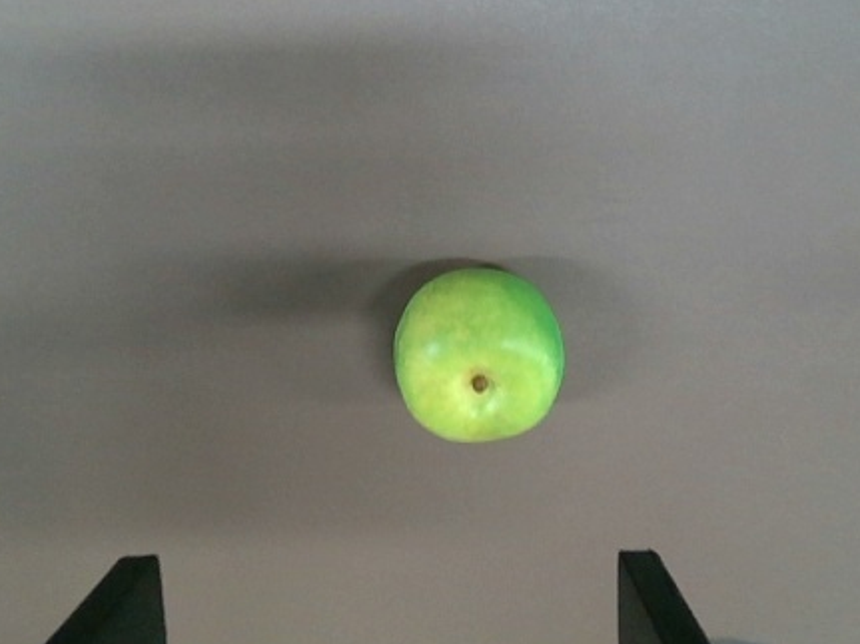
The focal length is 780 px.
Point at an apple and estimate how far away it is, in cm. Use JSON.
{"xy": [479, 353], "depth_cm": 34.5}
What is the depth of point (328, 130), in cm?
37.3
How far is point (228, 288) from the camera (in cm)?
40.5
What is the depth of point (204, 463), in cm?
44.6
